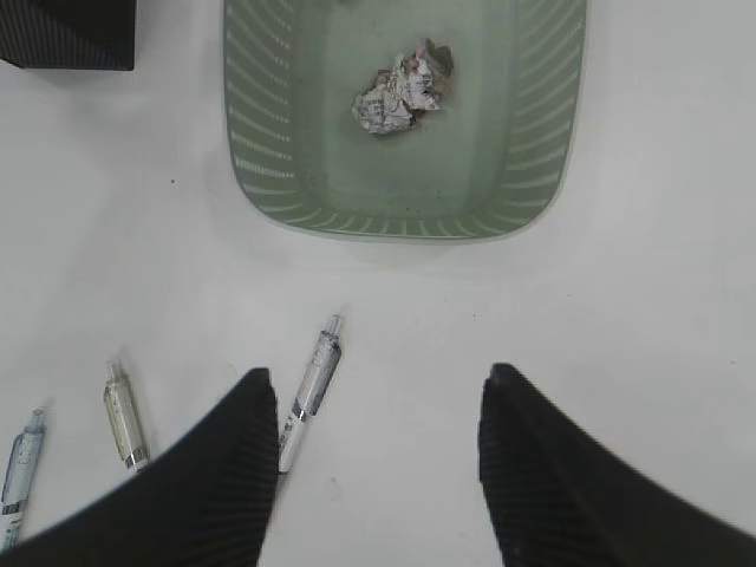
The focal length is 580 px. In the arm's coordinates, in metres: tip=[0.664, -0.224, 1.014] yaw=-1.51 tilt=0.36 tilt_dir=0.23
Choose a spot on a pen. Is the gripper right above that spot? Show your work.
Pen: at (27, 445)
Spot straight below the gripper: (390, 276)
Gap right in the image ≈ -0.214 m
Gap up in the image ≈ -0.099 m
Image right, in the arm's axes = (cos(yaw), sin(yaw)) = (cos(-1.51), sin(-1.51)) = (0.061, -0.998)
Image up, in the arm's axes = (-sin(yaw), cos(yaw)) = (0.998, 0.061)
Move = gap right × image right + gap up × image up = -0.214 × (0.061, -0.998) + (-0.099) × (0.998, 0.061) = (-0.112, 0.208) m
New position = tip + move = (0.664, -0.224) + (-0.112, 0.208) = (0.552, -0.016) m
Distance to move = √((-0.112)² + 0.208²) = 0.236 m
Lined up (within 0.02 m)? 0.236 ≥ 0.02, so no
